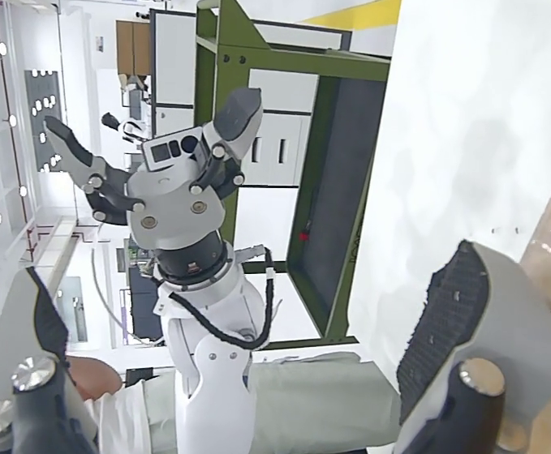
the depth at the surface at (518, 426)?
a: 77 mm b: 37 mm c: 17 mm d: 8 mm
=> a: 77 mm
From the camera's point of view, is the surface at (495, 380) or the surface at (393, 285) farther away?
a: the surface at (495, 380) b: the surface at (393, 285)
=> b: the surface at (393, 285)
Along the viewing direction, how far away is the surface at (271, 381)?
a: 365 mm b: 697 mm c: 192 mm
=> b: 697 mm
